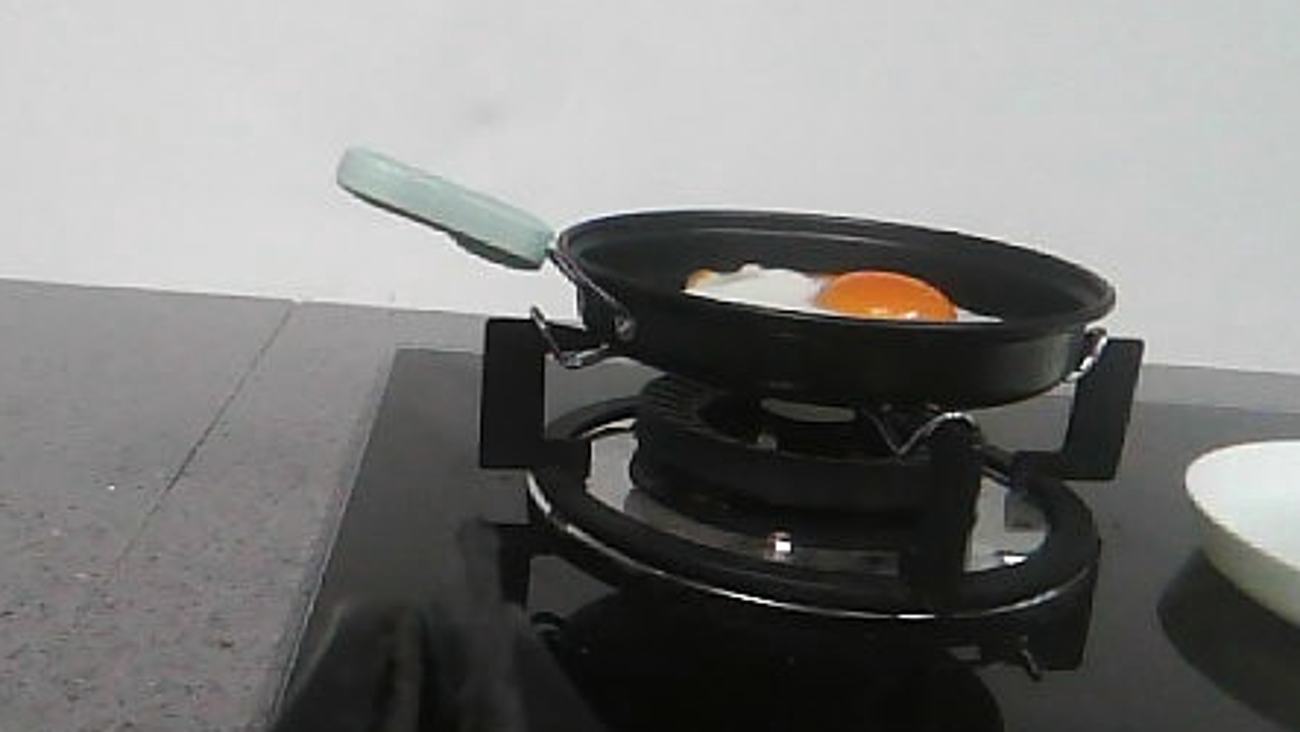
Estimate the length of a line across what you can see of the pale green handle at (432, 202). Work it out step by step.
True size ~ 6.4 cm
Endpoints: (340, 160), (550, 256)
Size in the image = sqrt((550 - 340)**2 + (256 - 160)**2) = 231 px
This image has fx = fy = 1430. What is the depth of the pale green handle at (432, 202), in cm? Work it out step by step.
Distance from the camera = focal length * true size / size in the image = 1430 * 6.4 / 231 = 39.6 cm
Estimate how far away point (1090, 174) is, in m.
0.718
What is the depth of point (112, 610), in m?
0.387
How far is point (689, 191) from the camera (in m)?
0.732
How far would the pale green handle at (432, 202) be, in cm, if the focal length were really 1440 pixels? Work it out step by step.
Distance from the camera = focal length * true size / size in the image = 1440 * 6.4 / 231 = 39.9 cm
